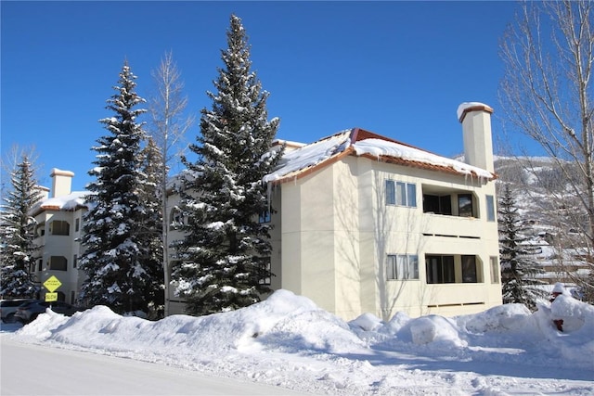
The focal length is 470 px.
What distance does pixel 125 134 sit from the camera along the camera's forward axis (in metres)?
24.9

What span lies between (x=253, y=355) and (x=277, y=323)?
75.2 inches

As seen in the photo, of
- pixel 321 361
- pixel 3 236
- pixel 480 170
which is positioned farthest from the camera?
pixel 3 236

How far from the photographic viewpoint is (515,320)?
1181 centimetres

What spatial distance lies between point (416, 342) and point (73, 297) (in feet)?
106

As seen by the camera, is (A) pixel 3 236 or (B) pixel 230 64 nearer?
(B) pixel 230 64

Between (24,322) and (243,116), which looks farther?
(24,322)

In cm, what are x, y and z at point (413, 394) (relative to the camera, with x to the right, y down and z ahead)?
(176, 297, 715)

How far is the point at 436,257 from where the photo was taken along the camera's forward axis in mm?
23094

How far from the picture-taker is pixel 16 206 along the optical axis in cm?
3628

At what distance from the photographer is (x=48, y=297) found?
20.5m

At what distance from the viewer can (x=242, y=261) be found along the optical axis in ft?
61.5

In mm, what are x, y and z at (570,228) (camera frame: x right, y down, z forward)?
(7396, 829, 12820)

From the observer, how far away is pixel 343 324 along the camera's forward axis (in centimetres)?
1317

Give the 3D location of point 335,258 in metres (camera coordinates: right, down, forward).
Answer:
(1.46, 2.29, 17.98)

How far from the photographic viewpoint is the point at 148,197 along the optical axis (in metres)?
25.6

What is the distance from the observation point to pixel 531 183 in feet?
46.0

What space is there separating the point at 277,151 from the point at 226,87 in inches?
139

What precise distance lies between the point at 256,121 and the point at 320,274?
7317 millimetres

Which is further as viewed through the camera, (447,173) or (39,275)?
(39,275)

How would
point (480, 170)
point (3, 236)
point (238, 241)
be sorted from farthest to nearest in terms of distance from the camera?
point (3, 236) → point (480, 170) → point (238, 241)

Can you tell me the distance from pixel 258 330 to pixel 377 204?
8737mm

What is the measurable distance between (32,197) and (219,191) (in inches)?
1008
